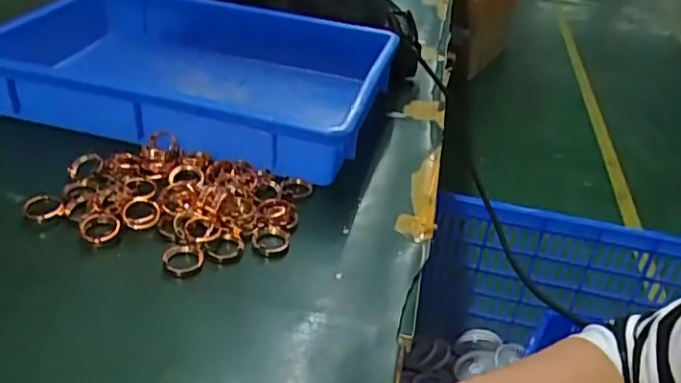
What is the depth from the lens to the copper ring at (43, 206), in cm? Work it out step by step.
Opposite edges: (22, 208), (65, 208)
Real span across the view: about 3.2 cm
Span in pixels = 65 - 22 = 43 px
Focal length: about 610 px
Distance = focal length * real span / span in pixels = 610 * 3.2 / 43 = 45.4 cm
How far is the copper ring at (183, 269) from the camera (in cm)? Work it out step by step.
Opposite edges: (162, 259), (204, 259)
Real span across the view: about 3.0 cm
Span in pixels = 204 - 162 = 42 px
Distance = focal length * real span / span in pixels = 610 * 3.0 / 42 = 43.6 cm
